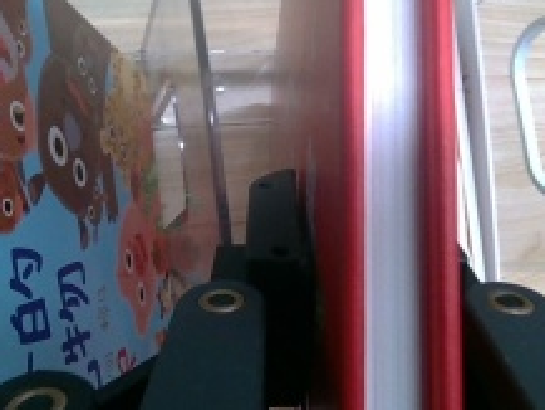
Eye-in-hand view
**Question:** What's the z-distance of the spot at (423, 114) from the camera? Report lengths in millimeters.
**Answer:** around 66 mm

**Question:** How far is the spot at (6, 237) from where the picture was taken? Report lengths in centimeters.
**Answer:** around 12.8 cm

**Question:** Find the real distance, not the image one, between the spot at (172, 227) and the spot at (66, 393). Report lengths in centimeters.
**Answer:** around 21.0 cm

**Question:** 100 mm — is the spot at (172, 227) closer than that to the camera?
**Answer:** no

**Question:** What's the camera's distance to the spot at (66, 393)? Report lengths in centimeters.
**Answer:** around 6.2 cm

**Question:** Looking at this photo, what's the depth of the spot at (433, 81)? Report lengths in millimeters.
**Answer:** around 66 mm

